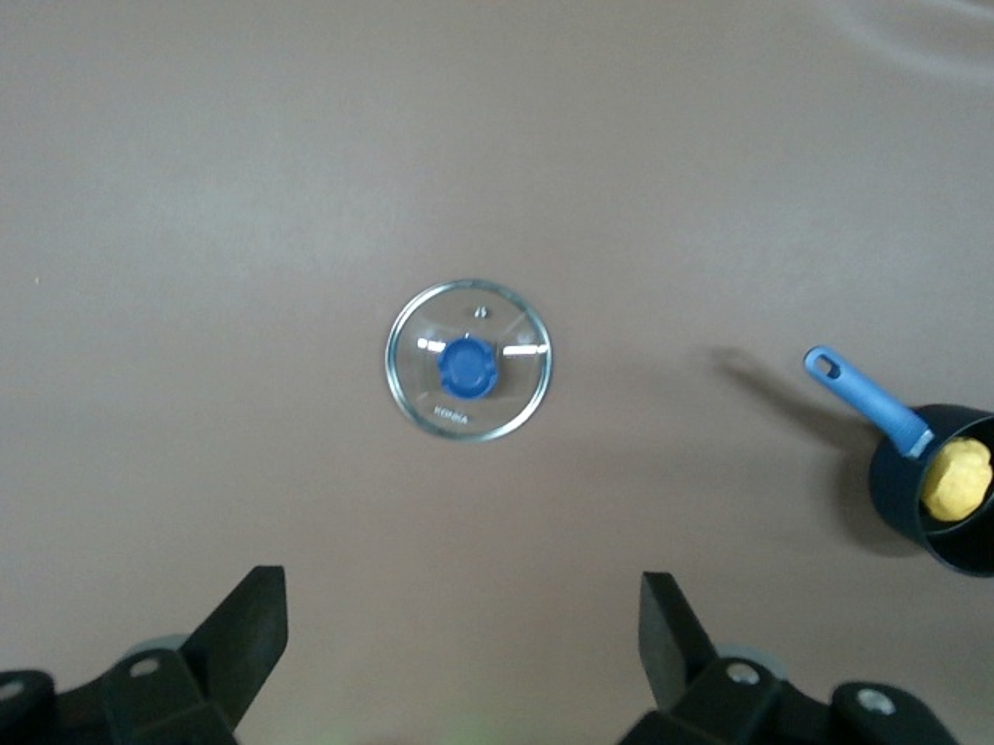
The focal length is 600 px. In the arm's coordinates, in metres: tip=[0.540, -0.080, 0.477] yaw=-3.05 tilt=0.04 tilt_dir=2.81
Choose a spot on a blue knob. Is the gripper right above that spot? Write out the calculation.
Blue knob: pixel (468, 363)
Spot straight below the gripper: (476, 397)
Error right in the picture ~ -0.008 m
Error up in the picture ~ 0.034 m
Picture right, in the arm's axes = (cos(yaw), sin(yaw)) = (cos(-3.05), sin(-3.05)) = (-0.996, -0.091)
Picture up, in the arm's axes = (-sin(yaw), cos(yaw)) = (0.091, -0.996)
Move = error right * picture right + error up * picture up = -0.008 * (-0.996, -0.091) + 0.034 * (0.091, -0.996) = (0.011, -0.033) m
New position = tip + move = (0.540, -0.080) + (0.011, -0.033) = (0.551, -0.113) m
Length of the move = sqrt(0.011**2 + (-0.033)**2) = 0.035 m
Lined up (within 0.02 m)? 0.035 >= 0.02, so no
